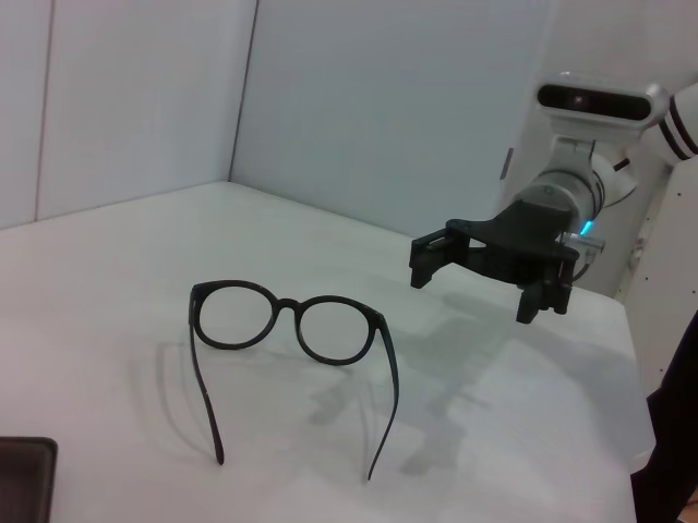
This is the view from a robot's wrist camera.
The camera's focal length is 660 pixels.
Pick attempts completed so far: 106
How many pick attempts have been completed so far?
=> A total of 106 pick attempts have been completed so far.
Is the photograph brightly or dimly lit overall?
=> The photograph is brightly lit overall.
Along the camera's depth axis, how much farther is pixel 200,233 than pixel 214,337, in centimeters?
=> 22.8
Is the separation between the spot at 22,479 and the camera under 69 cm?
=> Yes.
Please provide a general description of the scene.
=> A pair of dark-framed spectacles rests with its arms open on a white surface. To the right, a pale robotic arm with a black gripper extends over the surface, and the corner of a dark item is visible at the lower left. Pale panels stand behind the surface.
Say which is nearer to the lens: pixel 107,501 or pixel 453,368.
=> pixel 107,501
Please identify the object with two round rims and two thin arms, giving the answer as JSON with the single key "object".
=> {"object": "glasses"}
